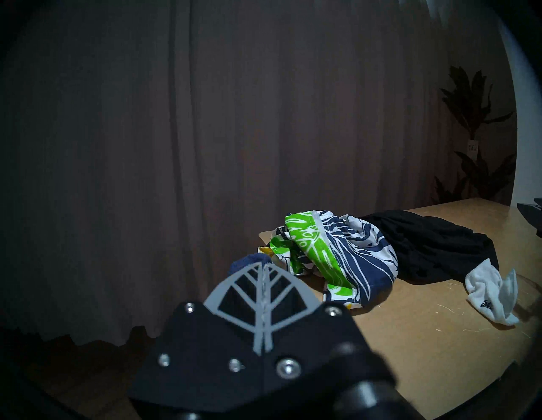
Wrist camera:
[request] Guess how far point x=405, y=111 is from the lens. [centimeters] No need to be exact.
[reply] I'd estimate 118 cm.
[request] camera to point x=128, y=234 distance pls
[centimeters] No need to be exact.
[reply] Roughly 86 cm.
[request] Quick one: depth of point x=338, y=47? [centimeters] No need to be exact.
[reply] 97 cm or so.
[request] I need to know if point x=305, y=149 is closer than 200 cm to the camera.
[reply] yes
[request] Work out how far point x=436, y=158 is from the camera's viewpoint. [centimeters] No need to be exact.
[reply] 139 cm.
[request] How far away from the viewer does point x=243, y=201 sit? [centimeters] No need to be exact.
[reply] 101 cm.
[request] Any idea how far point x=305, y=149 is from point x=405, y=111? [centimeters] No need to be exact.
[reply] About 76 cm.
